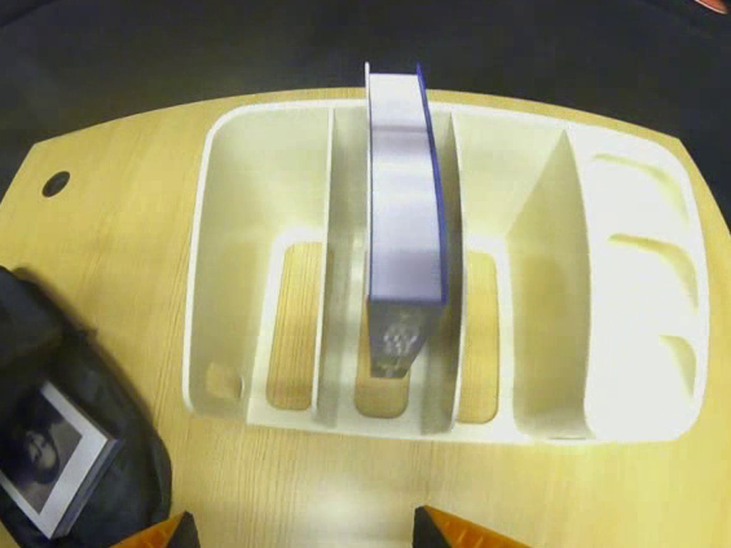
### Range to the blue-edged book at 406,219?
16.5 centimetres.

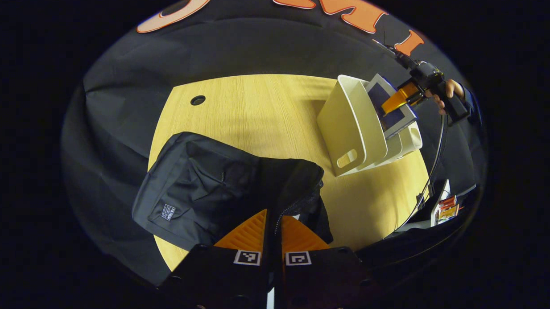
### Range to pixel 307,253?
6.3 centimetres.

